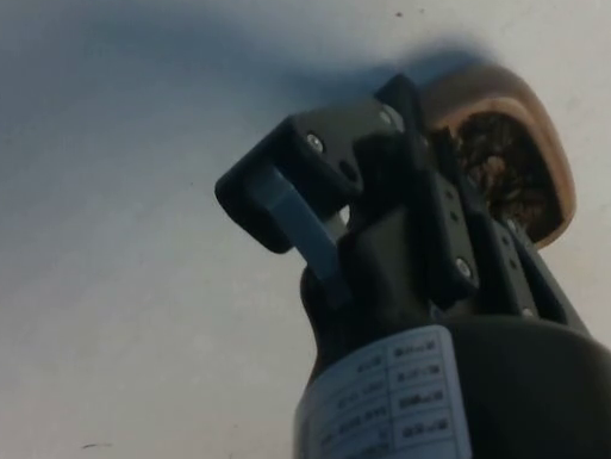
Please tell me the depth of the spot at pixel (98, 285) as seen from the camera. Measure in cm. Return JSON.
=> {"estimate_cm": 31.5}
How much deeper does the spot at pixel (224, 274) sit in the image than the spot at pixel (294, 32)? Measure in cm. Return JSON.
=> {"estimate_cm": 8.1}
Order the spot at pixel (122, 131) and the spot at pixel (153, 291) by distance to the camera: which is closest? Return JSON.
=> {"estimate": "spot at pixel (122, 131)"}
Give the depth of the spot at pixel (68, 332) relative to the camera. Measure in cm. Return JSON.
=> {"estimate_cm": 33.4}
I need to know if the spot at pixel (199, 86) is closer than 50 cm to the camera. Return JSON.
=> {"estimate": true}
